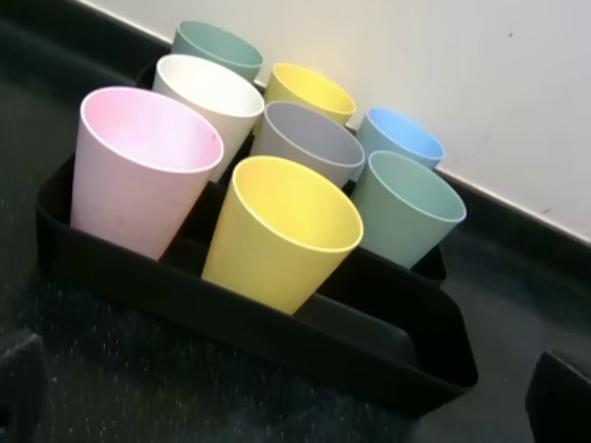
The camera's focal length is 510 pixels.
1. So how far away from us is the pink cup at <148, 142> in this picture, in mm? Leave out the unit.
329
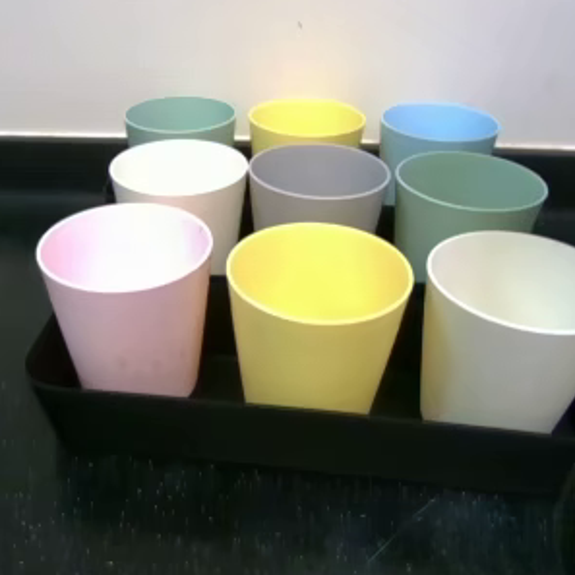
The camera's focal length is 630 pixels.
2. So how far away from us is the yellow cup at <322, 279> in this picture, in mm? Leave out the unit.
322
